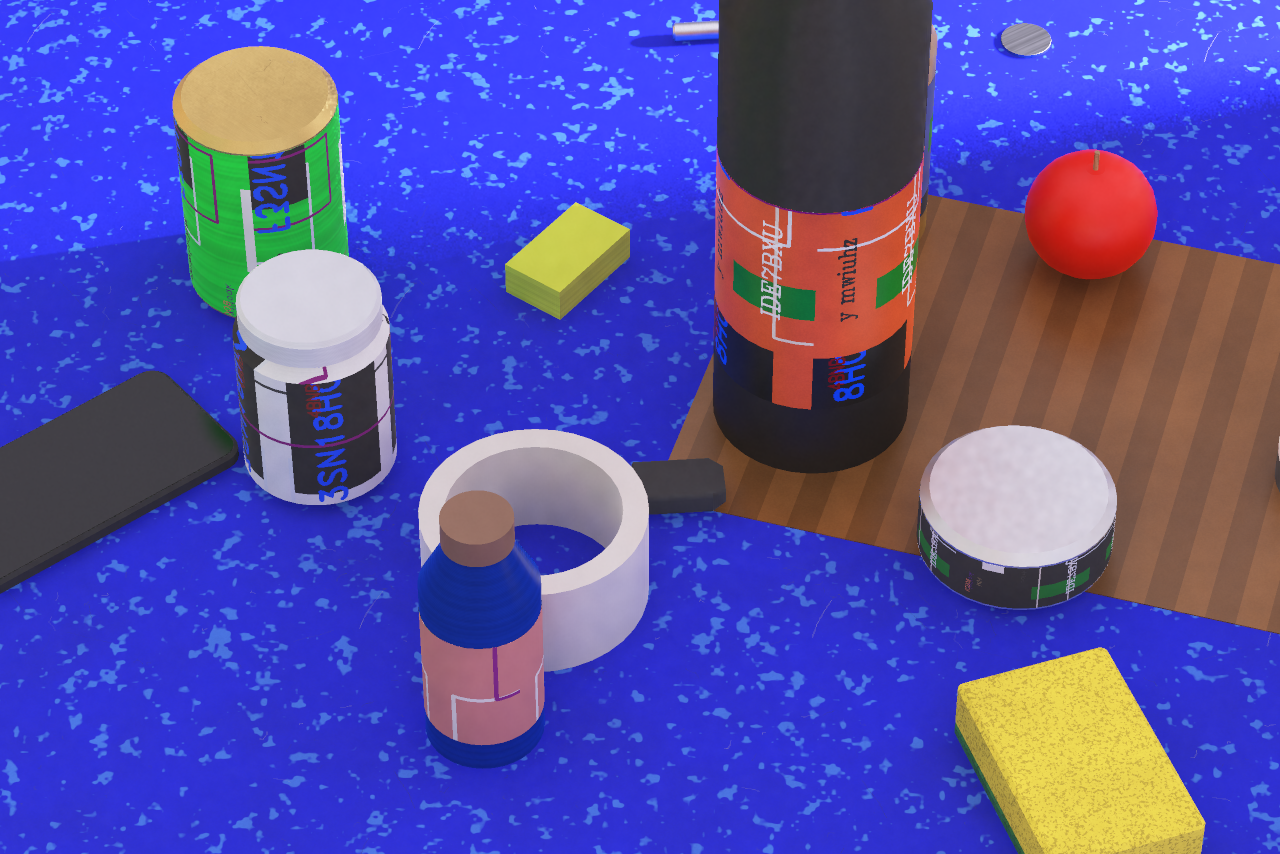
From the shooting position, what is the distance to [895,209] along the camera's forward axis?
174.2 centimetres

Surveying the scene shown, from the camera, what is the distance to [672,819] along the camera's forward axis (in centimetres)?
169.6

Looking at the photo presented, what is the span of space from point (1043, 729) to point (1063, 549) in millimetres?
98

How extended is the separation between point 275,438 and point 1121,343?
39.4 centimetres

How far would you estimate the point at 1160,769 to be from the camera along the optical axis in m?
1.676

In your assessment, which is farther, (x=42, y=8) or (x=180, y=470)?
(x=42, y=8)

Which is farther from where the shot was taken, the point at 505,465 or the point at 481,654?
the point at 505,465

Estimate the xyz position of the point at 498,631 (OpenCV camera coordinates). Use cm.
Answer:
(-5.7, 8.2, 165.8)

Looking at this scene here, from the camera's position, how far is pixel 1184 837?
165.7 centimetres

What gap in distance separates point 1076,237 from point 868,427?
0.477 ft

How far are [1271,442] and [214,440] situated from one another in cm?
47.1

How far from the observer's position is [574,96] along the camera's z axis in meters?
2.020

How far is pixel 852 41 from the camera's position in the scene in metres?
1.670

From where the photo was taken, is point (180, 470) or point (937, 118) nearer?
point (180, 470)

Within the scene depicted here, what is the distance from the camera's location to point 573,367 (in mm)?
1885

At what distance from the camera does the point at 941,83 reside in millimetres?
2027

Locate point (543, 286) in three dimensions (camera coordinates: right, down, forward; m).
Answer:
(-0.044, -0.064, 1.900)
